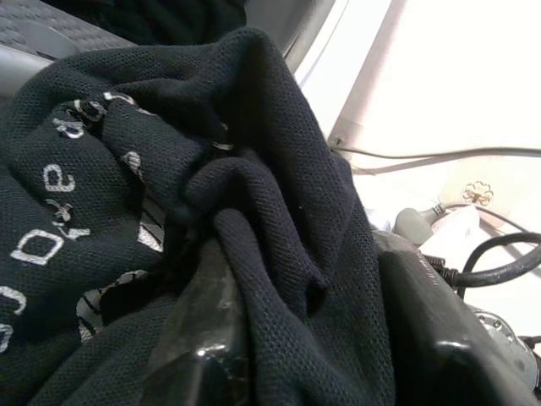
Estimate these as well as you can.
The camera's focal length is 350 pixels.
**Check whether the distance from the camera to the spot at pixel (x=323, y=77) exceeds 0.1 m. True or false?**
true

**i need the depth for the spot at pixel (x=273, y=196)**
0.076 m

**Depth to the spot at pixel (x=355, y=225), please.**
0.075 m

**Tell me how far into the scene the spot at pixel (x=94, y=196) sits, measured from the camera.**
0.080 m

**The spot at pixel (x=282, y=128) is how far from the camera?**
0.075 m

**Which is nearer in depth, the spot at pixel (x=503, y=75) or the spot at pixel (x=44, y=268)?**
the spot at pixel (x=44, y=268)

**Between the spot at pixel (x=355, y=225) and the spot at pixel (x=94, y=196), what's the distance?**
0.061 m

